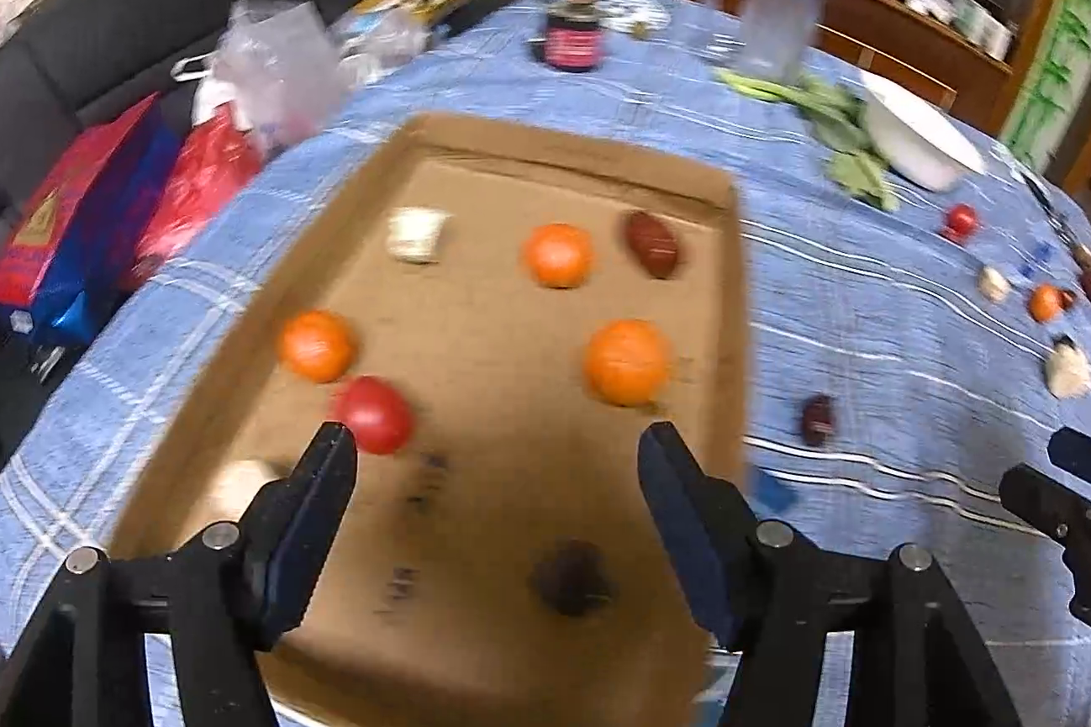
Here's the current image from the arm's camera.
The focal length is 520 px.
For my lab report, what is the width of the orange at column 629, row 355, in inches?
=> 1.4 in.
